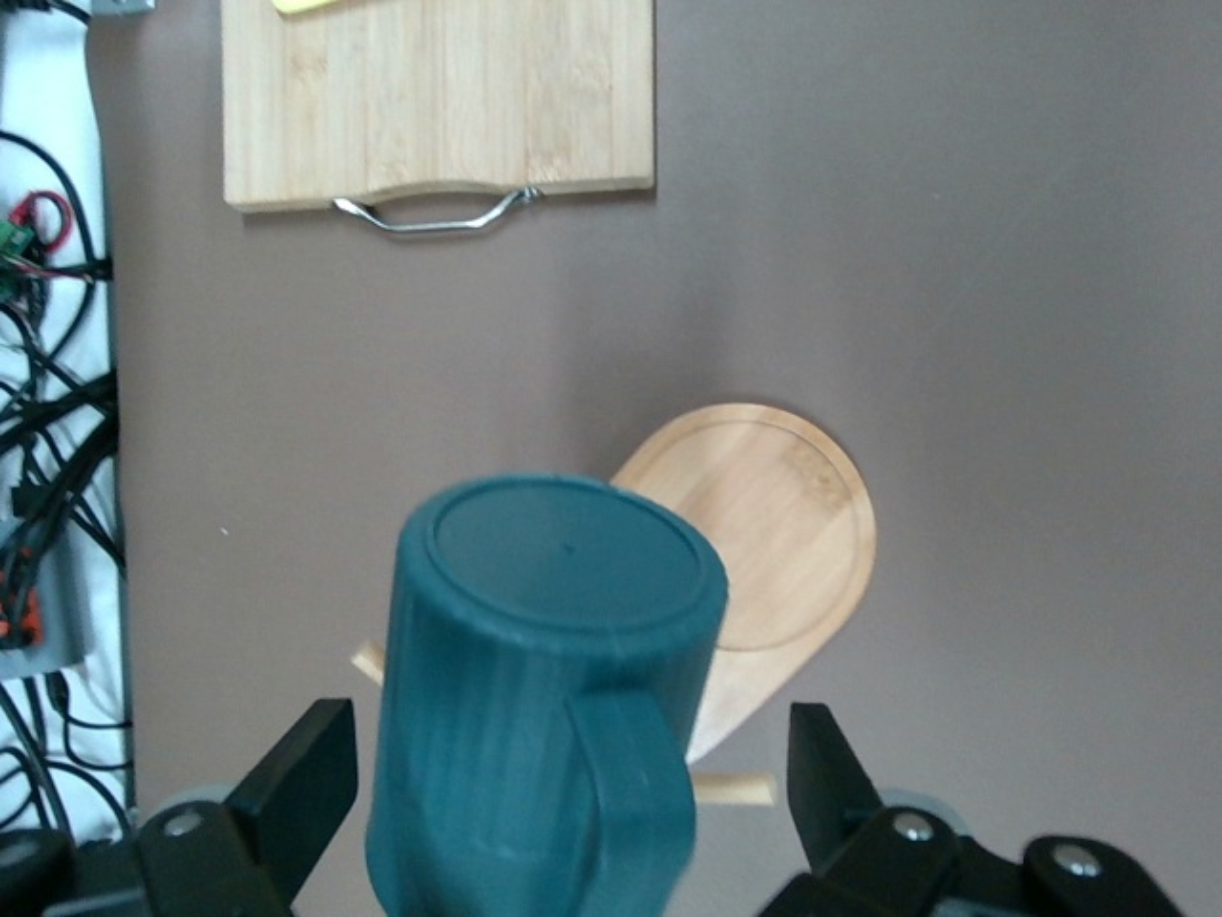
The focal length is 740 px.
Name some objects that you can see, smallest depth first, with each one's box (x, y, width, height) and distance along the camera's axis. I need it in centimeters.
1. teal mug: [367, 476, 360, 441]; 13.9 cm
2. yellow object: [351, 642, 426, 164]; 25.7 cm
3. wooden cutting board: [613, 403, 263, 359]; 38.2 cm
4. wooden cutting board: [221, 0, 434, 210]; 39.7 cm

